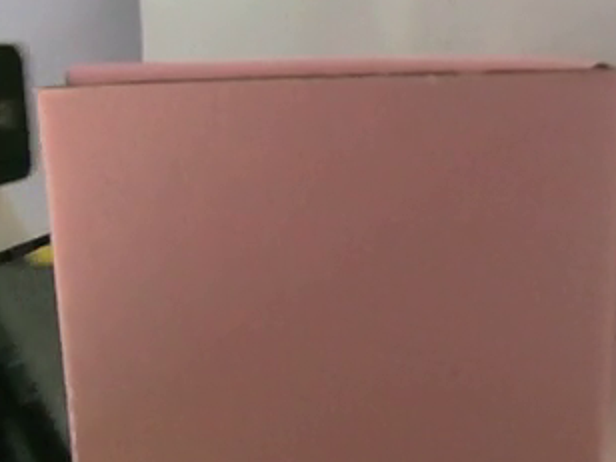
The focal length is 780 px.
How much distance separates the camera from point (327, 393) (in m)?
0.061

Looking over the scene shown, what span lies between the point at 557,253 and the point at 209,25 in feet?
1.266

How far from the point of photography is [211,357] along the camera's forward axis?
6.1cm

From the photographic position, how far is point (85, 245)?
6.0cm

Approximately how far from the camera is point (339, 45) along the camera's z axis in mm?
269

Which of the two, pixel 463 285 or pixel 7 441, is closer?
pixel 463 285

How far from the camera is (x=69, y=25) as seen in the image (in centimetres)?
60.2

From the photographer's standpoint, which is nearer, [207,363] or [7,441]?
[207,363]

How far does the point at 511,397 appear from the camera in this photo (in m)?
0.060

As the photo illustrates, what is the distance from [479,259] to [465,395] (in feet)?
0.035

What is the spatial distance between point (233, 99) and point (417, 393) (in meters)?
0.026

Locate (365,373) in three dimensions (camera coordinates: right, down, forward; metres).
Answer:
(0.004, 0.011, 0.060)

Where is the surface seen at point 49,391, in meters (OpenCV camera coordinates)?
(-0.058, 0.036, 0.177)

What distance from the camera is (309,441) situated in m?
0.061

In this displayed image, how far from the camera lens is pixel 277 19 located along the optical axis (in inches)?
12.67

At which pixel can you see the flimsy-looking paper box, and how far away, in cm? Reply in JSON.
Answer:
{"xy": [337, 349], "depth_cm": 6.0}

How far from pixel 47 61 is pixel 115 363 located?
0.588m
